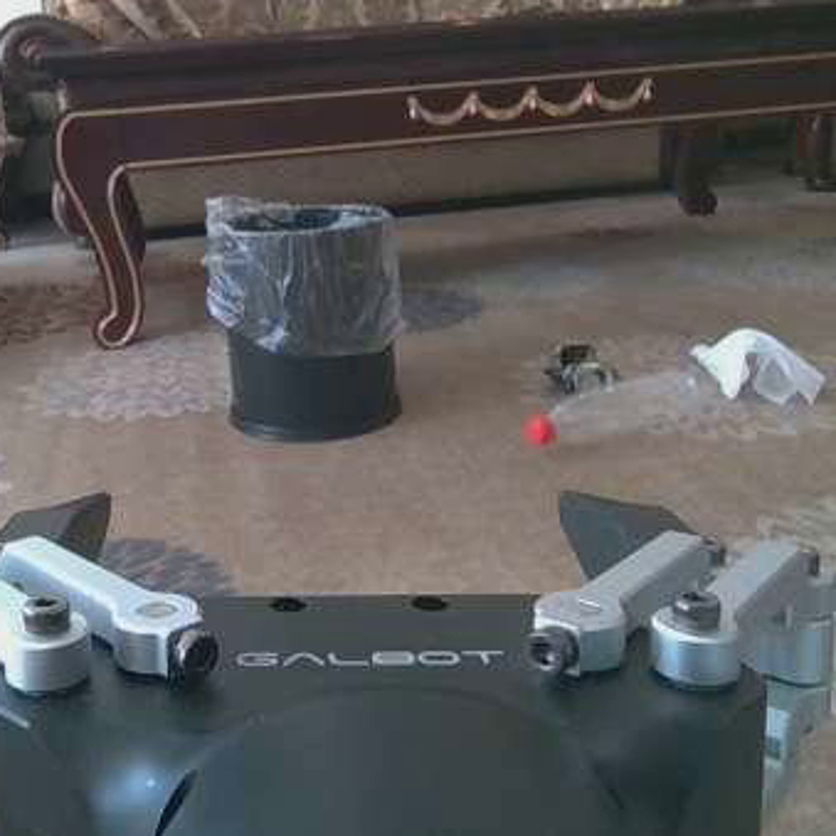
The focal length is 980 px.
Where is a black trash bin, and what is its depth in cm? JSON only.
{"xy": [302, 277], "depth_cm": 113.4}
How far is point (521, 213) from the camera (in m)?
2.788
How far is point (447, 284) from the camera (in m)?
1.961
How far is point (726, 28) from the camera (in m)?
1.722
